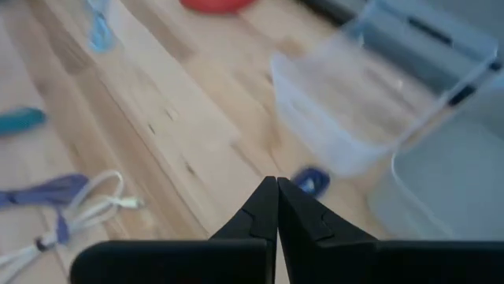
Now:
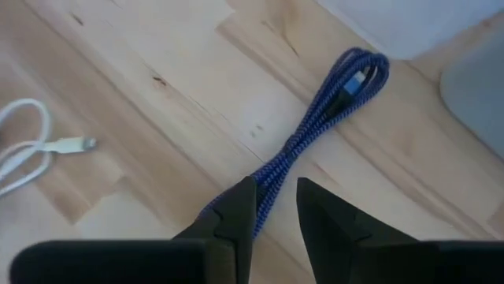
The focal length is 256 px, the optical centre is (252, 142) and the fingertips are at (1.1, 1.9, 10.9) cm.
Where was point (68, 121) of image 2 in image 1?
[132, 188]
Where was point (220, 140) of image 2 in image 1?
[219, 211]
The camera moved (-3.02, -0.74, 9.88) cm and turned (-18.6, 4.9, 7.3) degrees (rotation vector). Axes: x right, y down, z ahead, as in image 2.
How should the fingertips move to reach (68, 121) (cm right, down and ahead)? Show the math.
In image 1: (132, 188)
Lens distortion: small
With the camera's turn undone = (132, 188) rotated by (18.6, -4.9, -7.3) degrees = (108, 121)
Shift in x = 108 - 68 = 40 px
Pixels from centre = 108 - 252 = -144 px
Depth = (focal length * move right - pixels from centre * move ahead) / shift = (256 * (-3.02) - (-144) * 9.88) / 40 = (-773.12 - (-1422.72)) / 40 = 649.6 / 40 = 16.2 cm
Right of the camera ≈ -11.8 cm
Down from the camera ≈ -1.3 cm
From the fingertips = (right, down, depth) - fingertips = (-11.8, -1.3, 16.2) - (1.1, 1.9, 10.9) = (-12.9, -3.2, 5.3) cm
If I closed now, would that point be between the fingertips? no
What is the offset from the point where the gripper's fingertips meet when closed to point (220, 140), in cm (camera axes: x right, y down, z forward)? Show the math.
In image 1: (219, 211)
Lens distortion: small
With the camera's turn undone = (219, 211) rotated by (18.6, -4.9, -7.3) degrees = (202, 132)
Shift in x = 202 - 220 = -18 px
Pixels from centre = 202 - 252 = -50 px
Depth = (focal length * move right - pixels from centre * move ahead) / shift = (256 * (-3.02) - (-50) * 9.88) / (-18) = (-773.12 - (-494)) / (-18) = -279.12 / (-18) = 15.5 cm
Right of the camera = (x - centre x) * depth / focal length = (220 - 252) * 15.5 / 256 = -1.9 cm
Down from the camera = (y - centre y) * depth / focal length = (140 - 142) * 15.5 / 256 = -0.1 cm
From the fingertips = (right, down, depth) - fingertips = (-1.9, -0.1, 15.5) - (1.1, 1.9, 10.9) = (-3.0, -2.0, 4.6) cm
If I closed now, would that point be between the fingertips? no
